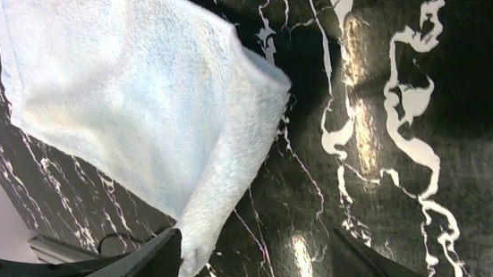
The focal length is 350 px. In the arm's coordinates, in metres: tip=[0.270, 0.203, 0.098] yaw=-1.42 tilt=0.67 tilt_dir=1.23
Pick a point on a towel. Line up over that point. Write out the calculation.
Towel: at (124, 75)
Going straight down, the gripper lands at: (339, 157)
Gap right in the image ≈ -0.166 m
Gap up in the image ≈ 0.029 m
Image right, in the arm's axes = (cos(yaw), sin(yaw)) = (cos(-1.42), sin(-1.42)) = (0.150, -0.989)
Image up, in the arm's axes = (-sin(yaw), cos(yaw)) = (0.989, 0.150)
Move = gap right × image right + gap up × image up = -0.166 × (0.150, -0.989) + 0.029 × (0.989, 0.150) = (0.004, 0.169) m
Goal = tip + move = (0.270, 0.203) + (0.004, 0.169) = (0.274, 0.372) m
Distance to move = √(0.004² + 0.169²) = 0.169 m
Lined up to begin with (within 0.02 m)? 0.169 ≥ 0.02, so no
